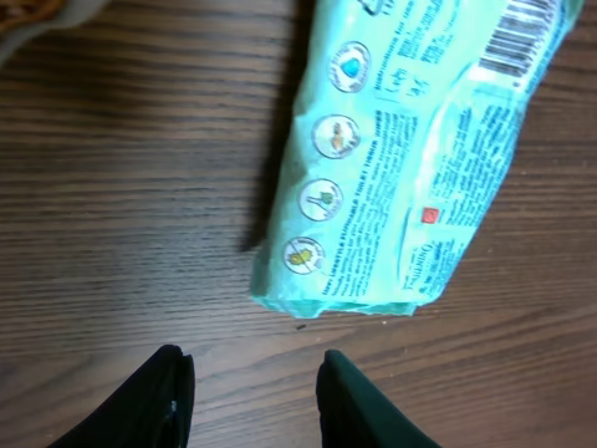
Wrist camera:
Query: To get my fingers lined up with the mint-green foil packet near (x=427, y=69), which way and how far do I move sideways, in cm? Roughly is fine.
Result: About 5 centimetres right, I think.
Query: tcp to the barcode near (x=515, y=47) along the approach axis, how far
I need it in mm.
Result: Roughly 53 millimetres.
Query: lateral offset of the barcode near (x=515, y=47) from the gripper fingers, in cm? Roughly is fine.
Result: 8 centimetres right, roughly.
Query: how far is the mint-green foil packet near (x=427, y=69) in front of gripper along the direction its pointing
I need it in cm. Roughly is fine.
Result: Something like 5 centimetres.
